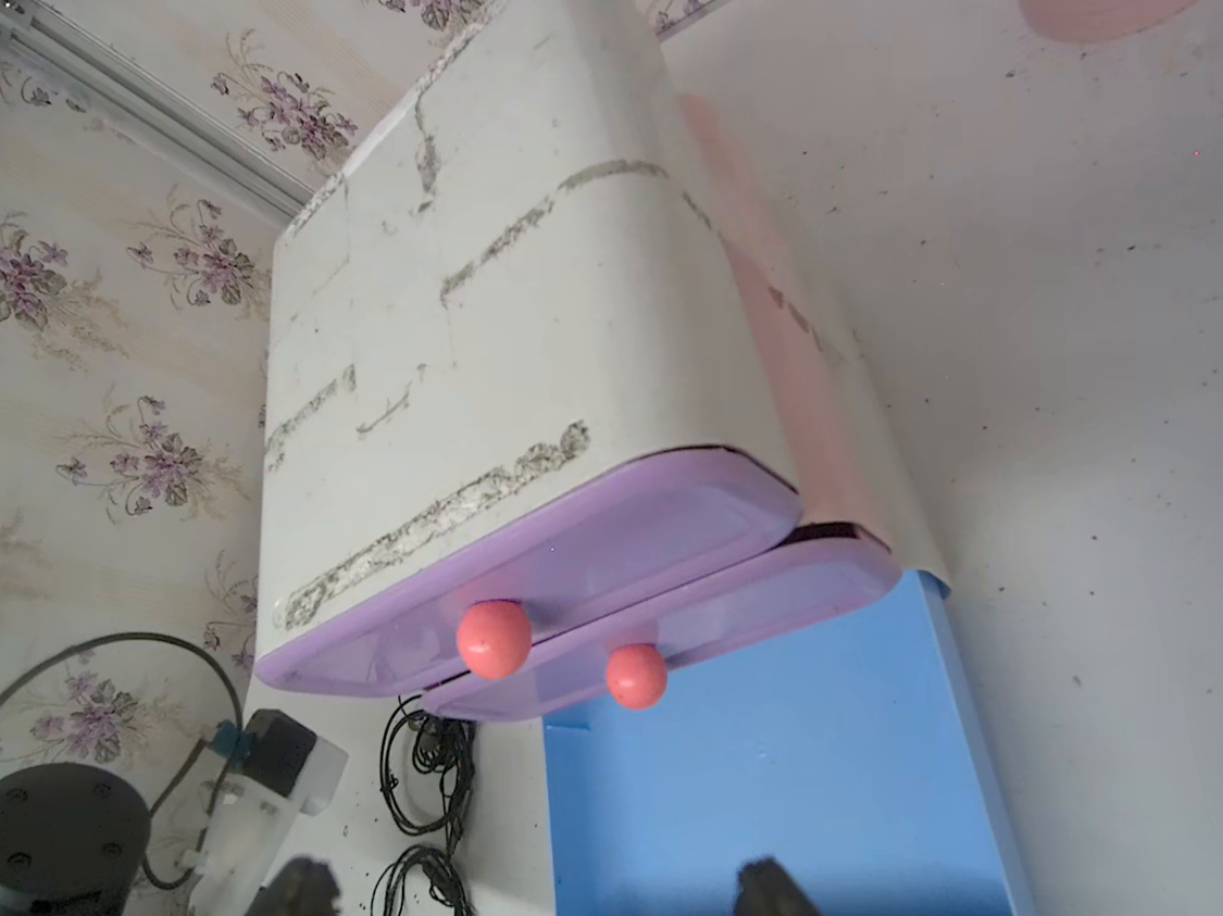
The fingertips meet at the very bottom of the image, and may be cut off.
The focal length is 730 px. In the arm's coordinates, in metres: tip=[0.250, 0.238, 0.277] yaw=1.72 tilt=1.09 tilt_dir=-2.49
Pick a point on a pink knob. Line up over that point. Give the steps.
Pink knob: pixel (491, 629)
Where the gripper would land: (1005, 863)
Gap right in the picture ~ -0.082 m
Gap up in the picture ~ 0.061 m
Picture right, in the arm's axes = (cos(yaw), sin(yaw)) = (cos(1.72), sin(1.72)) = (-0.149, 0.989)
Picture up, in the arm's axes = (-sin(yaw), cos(yaw)) = (-0.989, -0.149)
Move = gap right * picture right + gap up * picture up = -0.082 * (-0.149, 0.989) + 0.061 * (-0.989, -0.149) = (-0.048, -0.090) m
Target = tip + move = (0.250, 0.238) + (-0.048, -0.090) = (0.202, 0.148) m
Distance to move = sqrt((-0.048)**2 + (-0.090)**2) = 0.102 m
Lined up to begin with (within 0.02 m)? 0.102 >= 0.02, so no
